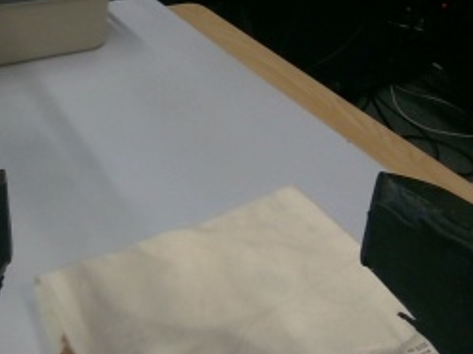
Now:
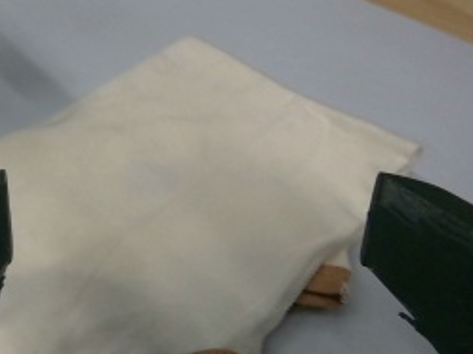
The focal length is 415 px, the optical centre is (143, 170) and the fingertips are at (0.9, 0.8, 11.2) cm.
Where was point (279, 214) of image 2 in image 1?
[352, 325]
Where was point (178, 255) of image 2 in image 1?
[292, 337]
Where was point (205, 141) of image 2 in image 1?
[304, 266]
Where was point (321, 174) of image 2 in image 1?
[378, 305]
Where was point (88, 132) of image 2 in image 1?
[230, 241]
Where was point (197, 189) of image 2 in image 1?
[301, 297]
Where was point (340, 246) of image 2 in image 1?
out of view
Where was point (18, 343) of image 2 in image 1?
out of view
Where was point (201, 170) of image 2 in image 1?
[303, 285]
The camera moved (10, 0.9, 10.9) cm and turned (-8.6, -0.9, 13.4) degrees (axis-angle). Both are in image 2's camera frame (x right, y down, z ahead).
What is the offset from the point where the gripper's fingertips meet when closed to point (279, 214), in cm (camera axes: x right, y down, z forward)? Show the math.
In image 1: (352, 325)
Lens distortion: small
Without the rotation = (352, 325) rotated by (8.6, 0.9, -13.4) degrees = (375, 208)
Parallax in x = 375 − 279 = 96 px
Pixels from centre = 375 − 143 = 232 px
Depth = (focal length × move right − pixels from centre × move ahead) ÷ parallax = (415 × 10 − 232 × 10.9) ÷ 96 = (4150 − 2528.8) ÷ 96 = 1621.2 ÷ 96 = 16.9 cm
Right of the camera = (x − centre x) × depth ÷ focal length = (279 − 143) × 16.9 ÷ 415 = 5.5 cm
Down from the camera = (y − centre y) × depth ÷ focal length = (214 − 170) × 16.9 ÷ 415 = 1.8 cm
Offset = (right, down, depth) − fingertips = (5.5, 1.8, 16.9) − (0.9, 0.8, 11.2) = (4.6, 1.0, 5.7) cm
Would the fingertips close on that exact spot? no
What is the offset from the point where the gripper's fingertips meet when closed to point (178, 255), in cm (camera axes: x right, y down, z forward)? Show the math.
In image 1: (292, 337)
Lens distortion: small
Without the rotation = (292, 337) rotated by (8.6, 0.9, -13.4) degrees = (320, 232)
Parallax in x = 320 − 178 = 142 px
Pixels from centre = 320 − 143 = 177 px
Depth = (focal length × move right − pixels from centre × move ahead) ÷ parallax = (415 × 10 − 177 × 10.9) ÷ 142 = (4150 − 1929.3) ÷ 142 = 2220.7 ÷ 142 = 15.6 cm
Right of the camera = (x − centre x) × depth ÷ focal length = (178 − 143) × 15.6 ÷ 415 = 1.3 cm
Down from the camera = (y − centre y) × depth ÷ focal length = (255 − 170) × 15.6 ÷ 415 = 3.2 cm
Offset = (right, down, depth) − fingertips = (1.3, 3.2, 15.6) − (0.9, 0.8, 11.2) = (0.4, 2.4, 4.4) cm
Would the fingertips close on that exact spot? no
